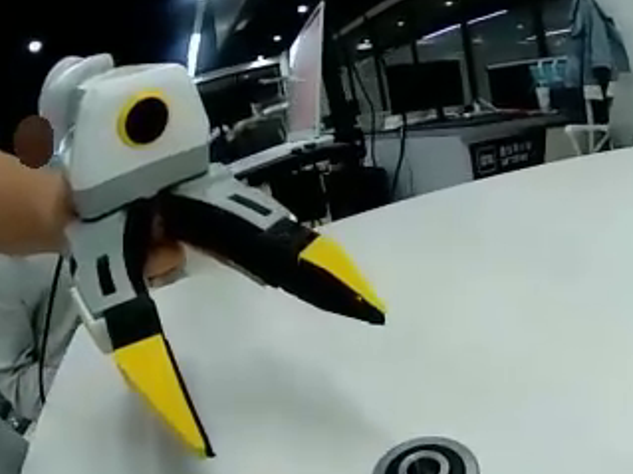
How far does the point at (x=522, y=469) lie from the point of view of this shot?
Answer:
Around 135 mm.
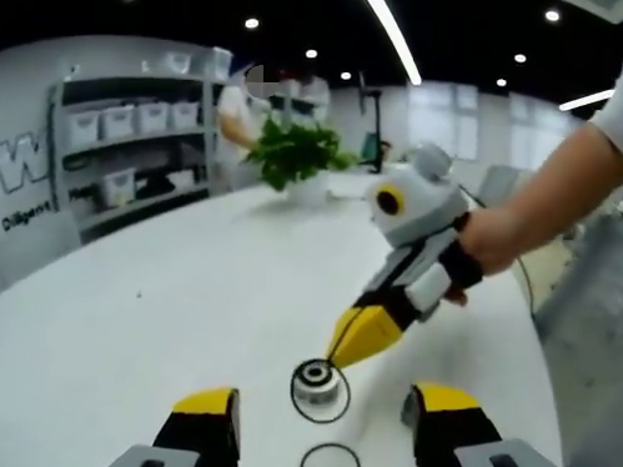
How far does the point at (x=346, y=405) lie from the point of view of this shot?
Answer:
Around 187 mm.
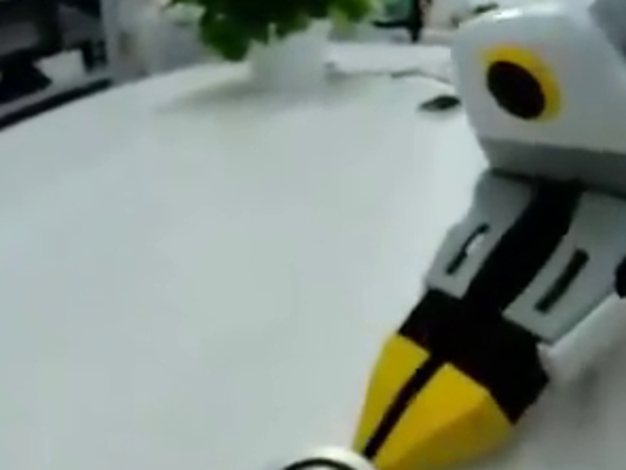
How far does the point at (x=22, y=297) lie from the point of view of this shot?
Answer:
Around 242 mm.
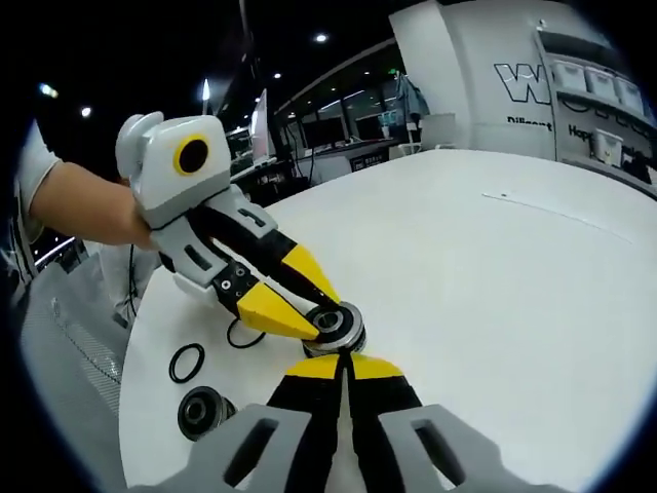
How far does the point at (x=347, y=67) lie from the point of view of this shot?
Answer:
Around 2890 mm.
